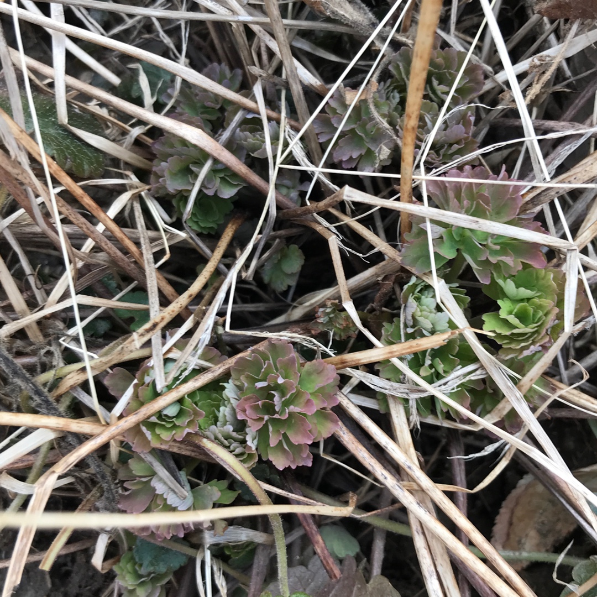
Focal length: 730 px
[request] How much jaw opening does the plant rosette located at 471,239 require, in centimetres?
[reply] Approximately 4.2 centimetres.
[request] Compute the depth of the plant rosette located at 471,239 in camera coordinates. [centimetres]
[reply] I'd estimate 23.4 centimetres.
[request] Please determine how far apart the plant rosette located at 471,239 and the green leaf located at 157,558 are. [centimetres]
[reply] Straight line: 15.0 centimetres.
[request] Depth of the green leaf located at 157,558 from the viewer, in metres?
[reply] I'd say 0.251 metres.
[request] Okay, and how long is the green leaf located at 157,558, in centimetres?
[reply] Roughly 1.8 centimetres.
